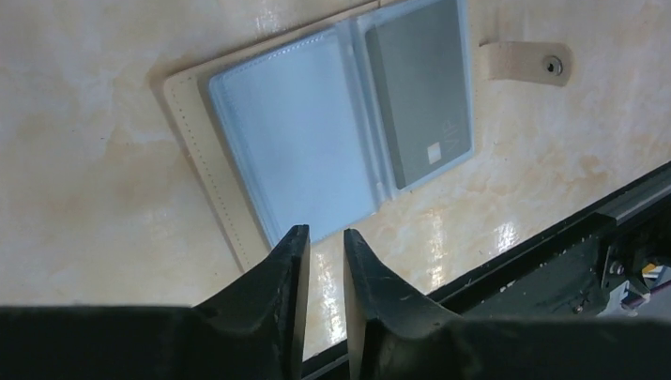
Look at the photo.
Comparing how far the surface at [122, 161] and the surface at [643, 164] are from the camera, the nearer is the surface at [122, 161].
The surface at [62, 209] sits 148 mm from the camera.
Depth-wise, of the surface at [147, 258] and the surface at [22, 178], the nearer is the surface at [22, 178].
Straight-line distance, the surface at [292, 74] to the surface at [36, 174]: 102 mm.
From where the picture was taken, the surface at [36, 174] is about 140 mm away.
